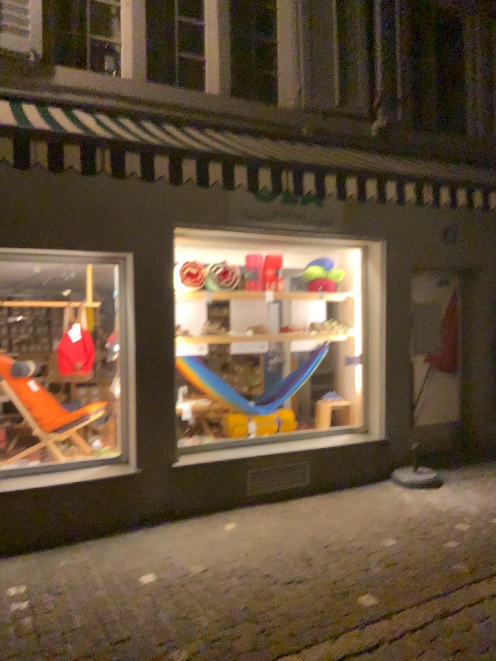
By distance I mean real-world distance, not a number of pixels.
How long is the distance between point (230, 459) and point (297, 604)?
65.6 inches

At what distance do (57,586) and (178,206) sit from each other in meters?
2.95

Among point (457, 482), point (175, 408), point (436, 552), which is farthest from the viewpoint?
point (457, 482)

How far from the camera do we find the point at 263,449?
4.97 meters

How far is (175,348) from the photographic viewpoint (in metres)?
4.62

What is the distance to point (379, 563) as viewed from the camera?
3.78m

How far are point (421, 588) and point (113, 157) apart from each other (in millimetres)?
3163

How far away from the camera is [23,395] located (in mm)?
4418

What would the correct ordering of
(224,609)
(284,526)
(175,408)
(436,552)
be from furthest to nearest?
(175,408)
(284,526)
(436,552)
(224,609)

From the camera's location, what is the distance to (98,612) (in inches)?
127

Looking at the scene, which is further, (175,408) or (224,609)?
(175,408)

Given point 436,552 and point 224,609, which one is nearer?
point 224,609

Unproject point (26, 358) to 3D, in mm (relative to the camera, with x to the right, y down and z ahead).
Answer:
(-1771, 286, 4453)

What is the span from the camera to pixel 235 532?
14.1 feet

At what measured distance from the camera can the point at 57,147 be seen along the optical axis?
9.86 feet

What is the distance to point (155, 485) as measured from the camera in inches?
180

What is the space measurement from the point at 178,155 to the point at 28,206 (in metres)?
1.46

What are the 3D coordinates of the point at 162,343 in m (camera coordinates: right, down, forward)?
(-0.72, 0.17, 4.73)

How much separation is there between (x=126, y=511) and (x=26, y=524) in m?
0.75

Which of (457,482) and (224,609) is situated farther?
(457,482)

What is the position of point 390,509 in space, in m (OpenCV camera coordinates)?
(1.18, 1.53, 4.58)

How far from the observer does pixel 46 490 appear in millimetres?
4145

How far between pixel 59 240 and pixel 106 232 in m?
0.36
